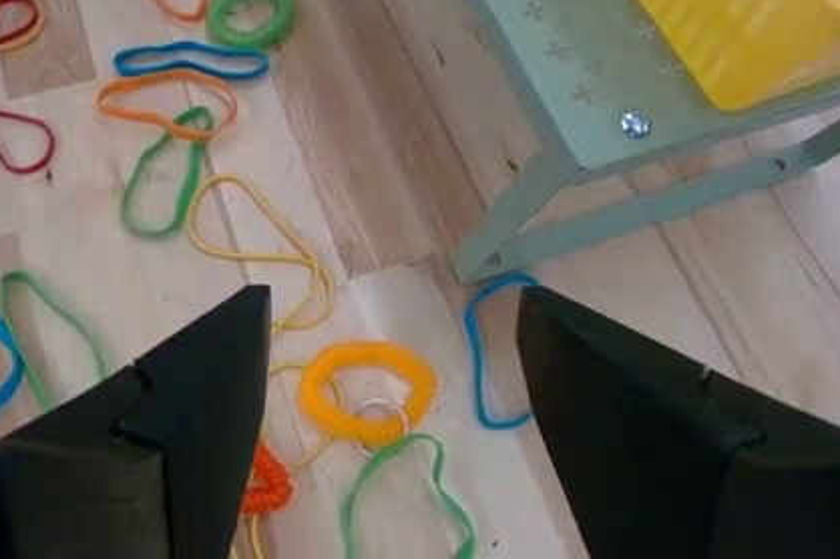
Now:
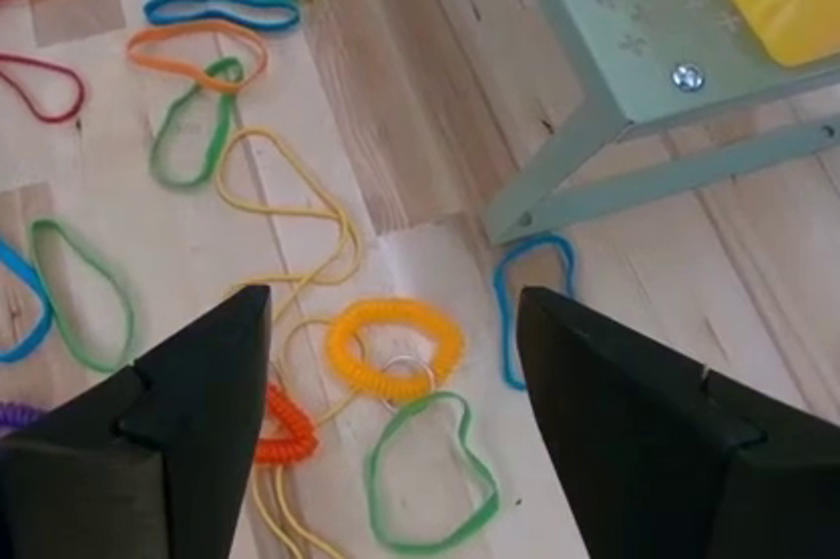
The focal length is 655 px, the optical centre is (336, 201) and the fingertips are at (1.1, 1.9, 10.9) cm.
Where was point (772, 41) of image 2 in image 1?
[711, 88]
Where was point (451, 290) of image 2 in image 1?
[423, 331]
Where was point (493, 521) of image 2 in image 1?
out of view
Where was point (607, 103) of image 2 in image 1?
[561, 150]
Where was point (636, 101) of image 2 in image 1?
[587, 148]
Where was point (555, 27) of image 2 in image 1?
[510, 77]
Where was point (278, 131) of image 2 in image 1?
[249, 178]
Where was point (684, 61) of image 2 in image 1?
[631, 108]
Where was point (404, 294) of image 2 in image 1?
[377, 337]
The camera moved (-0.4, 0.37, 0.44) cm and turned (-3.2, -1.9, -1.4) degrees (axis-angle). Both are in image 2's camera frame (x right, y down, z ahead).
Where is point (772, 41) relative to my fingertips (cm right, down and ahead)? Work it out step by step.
Match in image 1: (711, 88)
Lens distortion: small, but the shift is too small to rely on once the turn is undone
Estimated depth: about 17.7 cm
Right of the camera = (x - centre x) * depth / focal length = (772 - 336) * 17.7 / 655 = 11.8 cm
Down from the camera = (y - centre y) * depth / focal length = (41 - 201) * 17.7 / 655 = -4.3 cm
Offset = (right, down, depth) - fingertips = (11.8, -4.3, 17.7) - (1.1, 1.9, 10.9) = (10.7, -6.2, 6.8) cm
If I closed now, would that point be between the fingertips? no
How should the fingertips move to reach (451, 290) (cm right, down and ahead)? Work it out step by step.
Match in image 1: (423, 331)
Lens distortion: small
Corrected for the turn = (423, 331) rotated by (3.2, 1.9, 1.4) degrees = (442, 296)
Parallax in x = 442 - 451 = -9 px, too small to triangulate
Estimated depth: about 29.6 cm
Right of the camera = (x - centre x) * depth / focal length = (451 - 336) * 29.6 / 655 = 5.2 cm
Down from the camera = (y - centre y) * depth / focal length = (290 - 201) * 29.6 / 655 = 4.0 cm
Offset = (right, down, depth) - fingertips = (5.2, 4.0, 29.6) - (1.1, 1.9, 10.9) = (4.1, 2.1, 18.7) cm
If I closed now, would that point be between the fingertips? no
